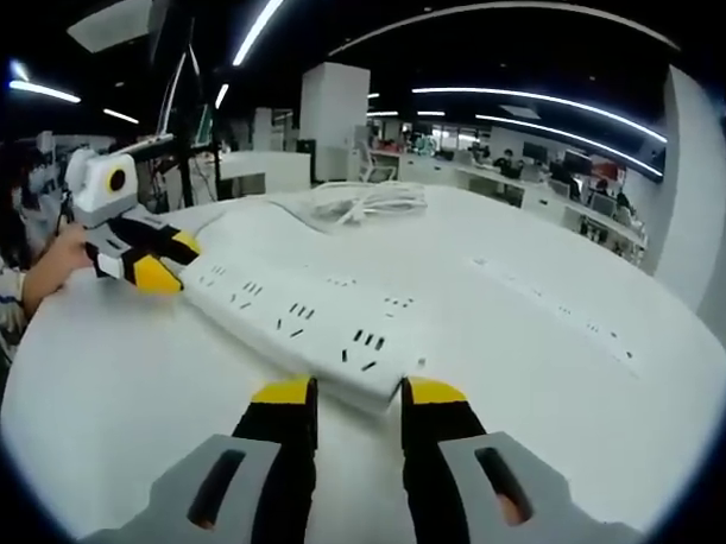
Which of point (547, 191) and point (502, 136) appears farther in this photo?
point (502, 136)

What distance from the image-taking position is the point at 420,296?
0.232 m

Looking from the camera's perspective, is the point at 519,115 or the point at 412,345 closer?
the point at 412,345

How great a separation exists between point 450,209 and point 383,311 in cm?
45.9

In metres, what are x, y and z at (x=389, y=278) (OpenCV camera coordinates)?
(0.027, 0.007, 0.256)

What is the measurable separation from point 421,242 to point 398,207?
145mm

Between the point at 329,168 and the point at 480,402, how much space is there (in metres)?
4.655

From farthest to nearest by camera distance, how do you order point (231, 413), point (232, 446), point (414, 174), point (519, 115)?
point (519, 115)
point (414, 174)
point (231, 413)
point (232, 446)

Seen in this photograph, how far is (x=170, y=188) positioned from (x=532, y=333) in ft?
6.850

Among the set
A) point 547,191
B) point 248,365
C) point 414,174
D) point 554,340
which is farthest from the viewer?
point 414,174

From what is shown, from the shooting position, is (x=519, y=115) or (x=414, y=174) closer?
(x=414, y=174)

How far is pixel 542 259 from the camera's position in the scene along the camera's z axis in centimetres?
34.2

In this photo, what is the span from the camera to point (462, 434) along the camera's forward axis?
0.214 feet

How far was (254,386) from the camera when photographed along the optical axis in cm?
13.2

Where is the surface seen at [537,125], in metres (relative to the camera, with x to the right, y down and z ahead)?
(3.602, -2.999, 3.565)

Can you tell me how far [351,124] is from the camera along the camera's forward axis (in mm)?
4147

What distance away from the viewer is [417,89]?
4256mm

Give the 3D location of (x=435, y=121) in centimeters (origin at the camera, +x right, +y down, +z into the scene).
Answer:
(160.6, -329.7, 465.5)

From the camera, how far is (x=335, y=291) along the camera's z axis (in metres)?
0.183

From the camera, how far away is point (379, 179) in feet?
10.094

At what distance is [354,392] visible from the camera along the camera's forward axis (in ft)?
0.400

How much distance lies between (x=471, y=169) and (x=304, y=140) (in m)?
3.103

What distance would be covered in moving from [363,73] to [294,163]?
3.578 meters
